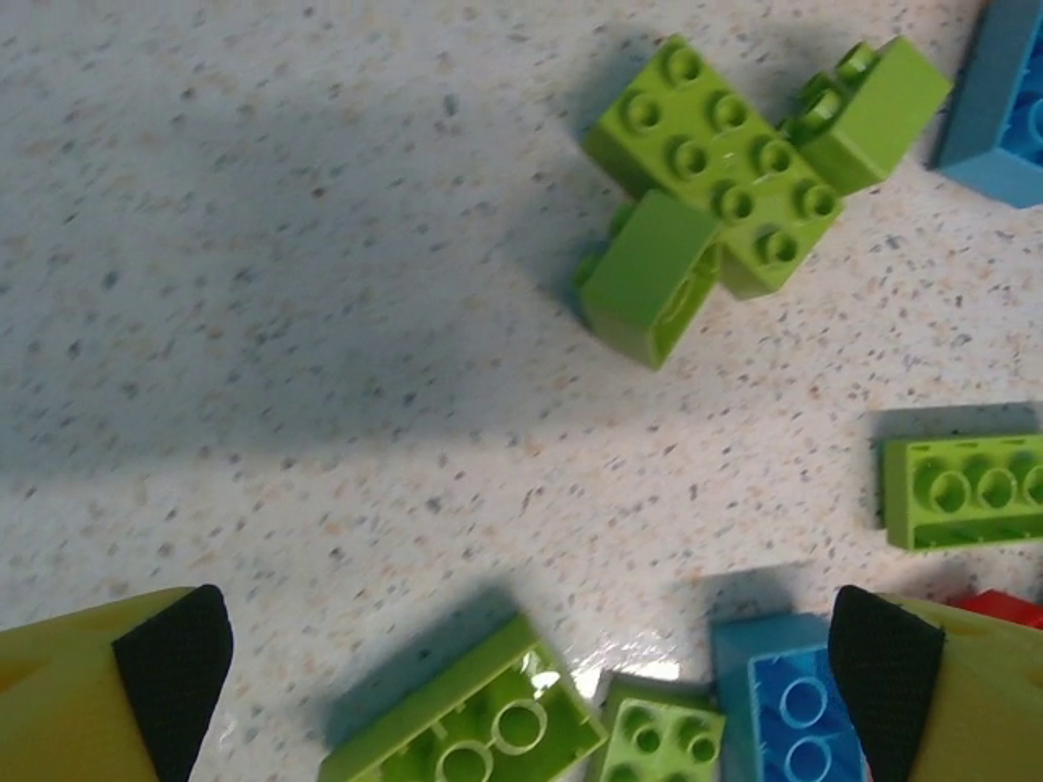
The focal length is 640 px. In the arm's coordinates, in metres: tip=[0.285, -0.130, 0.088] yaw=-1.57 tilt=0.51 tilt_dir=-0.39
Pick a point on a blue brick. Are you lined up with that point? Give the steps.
Blue brick: pixel (783, 709)
Spot straight below the gripper: (471, 518)
Error right in the image ≈ 0.079 m
Error up in the image ≈ -0.049 m
Image right, in the arm's axes = (cos(yaw), sin(yaw)) = (cos(-1.57), sin(-1.57)) = (0.001, -1.000)
Image up, in the arm's axes = (-sin(yaw), cos(yaw)) = (1.000, 0.001)
Move = error right × image right + error up × image up = 0.079 × (0.001, -1.000) + (-0.049) × (1.000, 0.001) = (-0.049, -0.079) m
Goal = tip + move = (0.285, -0.130) + (-0.049, -0.079) = (0.236, -0.209) m
Distance to move = √((-0.049)² + (-0.079)²) = 0.093 m
Lined up (within 0.02 m)? 0.093 ≥ 0.02, so no
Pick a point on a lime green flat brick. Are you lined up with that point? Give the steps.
Lime green flat brick: pixel (465, 725)
Spot straight below the gripper: (471, 518)
Error right in the image ≈ -0.003 m
Error up in the image ≈ -0.048 m
Image right, in the arm's axes = (cos(yaw), sin(yaw)) = (cos(-1.57), sin(-1.57)) = (0.001, -1.000)
Image up, in the arm's axes = (-sin(yaw), cos(yaw)) = (1.000, 0.001)
Move = error right × image right + error up × image up = -0.003 × (0.001, -1.000) + (-0.048) × (1.000, 0.001) = (-0.048, 0.003) m
Goal = tip + move = (0.285, -0.130) + (-0.048, 0.003) = (0.237, -0.127) m
Distance to move = √((-0.048)² + 0.003²) = 0.048 m
Lined up (within 0.02 m)? 0.048 ≥ 0.02, so no
